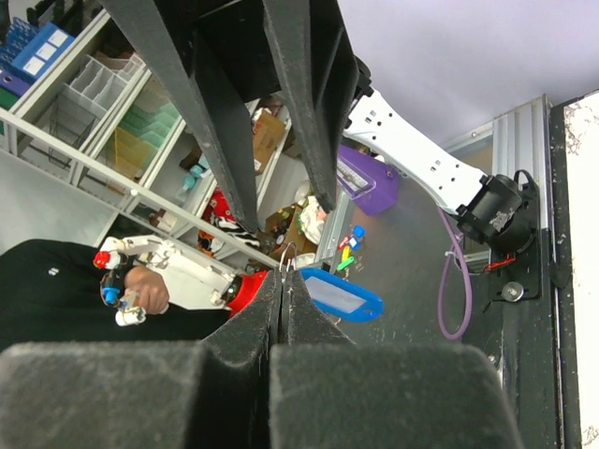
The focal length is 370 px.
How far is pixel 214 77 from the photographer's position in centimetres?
15.5

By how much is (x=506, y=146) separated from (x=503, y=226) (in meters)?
0.252

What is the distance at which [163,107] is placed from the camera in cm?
218.6

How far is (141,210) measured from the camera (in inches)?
87.43

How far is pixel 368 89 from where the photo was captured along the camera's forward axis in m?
0.451

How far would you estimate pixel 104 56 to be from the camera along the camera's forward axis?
208.6 cm

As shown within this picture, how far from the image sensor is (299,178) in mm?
3091

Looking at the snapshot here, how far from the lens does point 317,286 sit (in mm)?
157

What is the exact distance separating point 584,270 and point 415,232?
0.322m

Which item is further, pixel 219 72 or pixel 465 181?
pixel 465 181

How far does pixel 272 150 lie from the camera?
2.476 meters

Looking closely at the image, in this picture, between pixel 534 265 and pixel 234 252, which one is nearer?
pixel 534 265

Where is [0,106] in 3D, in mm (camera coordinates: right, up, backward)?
(-1348, 538, -1624)

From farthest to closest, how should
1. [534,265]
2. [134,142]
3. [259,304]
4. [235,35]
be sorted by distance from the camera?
[134,142], [534,265], [235,35], [259,304]

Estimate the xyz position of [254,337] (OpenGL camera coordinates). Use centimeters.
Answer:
(-1.0, -2.4, -7.8)

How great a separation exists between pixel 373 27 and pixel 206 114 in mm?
609

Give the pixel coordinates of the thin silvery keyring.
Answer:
(284, 252)

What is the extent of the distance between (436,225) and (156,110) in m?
1.960
